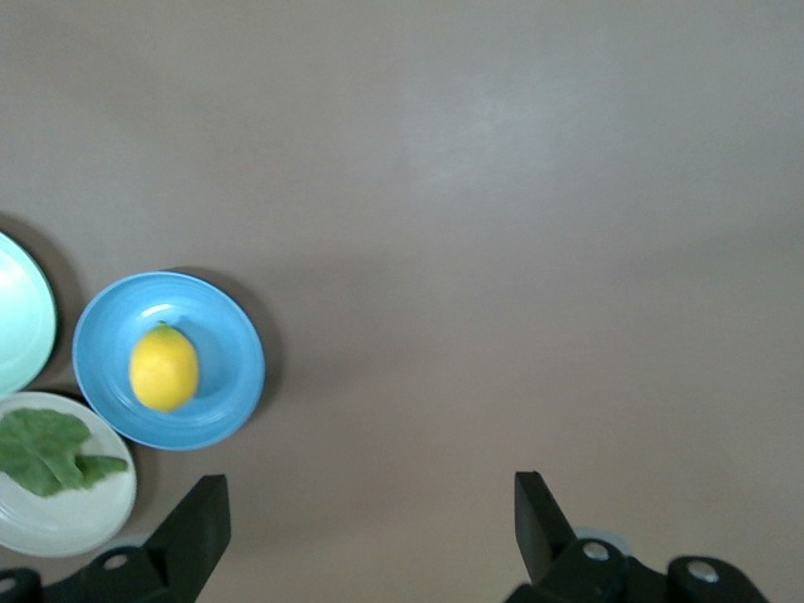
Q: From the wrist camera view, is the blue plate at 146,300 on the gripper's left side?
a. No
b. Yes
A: b. Yes
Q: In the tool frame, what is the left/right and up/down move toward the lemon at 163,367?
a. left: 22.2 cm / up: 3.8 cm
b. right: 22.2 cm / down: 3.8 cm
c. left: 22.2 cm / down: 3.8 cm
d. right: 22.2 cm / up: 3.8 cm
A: c. left: 22.2 cm / down: 3.8 cm
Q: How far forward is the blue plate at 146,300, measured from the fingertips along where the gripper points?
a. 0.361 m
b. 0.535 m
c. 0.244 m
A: a. 0.361 m
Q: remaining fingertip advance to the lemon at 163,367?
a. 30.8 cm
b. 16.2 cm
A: a. 30.8 cm
